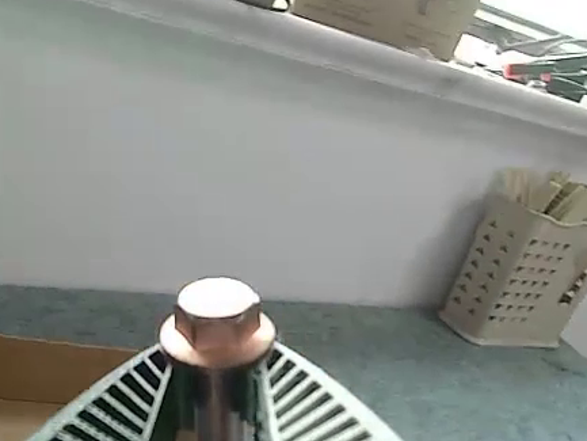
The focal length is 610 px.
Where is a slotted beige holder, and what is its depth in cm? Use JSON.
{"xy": [529, 266], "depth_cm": 60.8}
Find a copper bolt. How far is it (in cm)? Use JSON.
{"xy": [218, 396], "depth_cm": 11.8}
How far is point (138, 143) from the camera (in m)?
0.495
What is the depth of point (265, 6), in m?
0.445
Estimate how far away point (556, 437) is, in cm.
53.9
